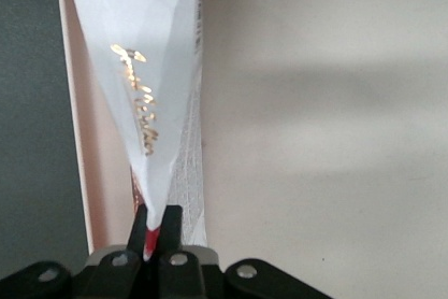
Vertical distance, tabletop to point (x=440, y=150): 0 cm
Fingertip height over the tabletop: 8 cm
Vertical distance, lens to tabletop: 23 cm
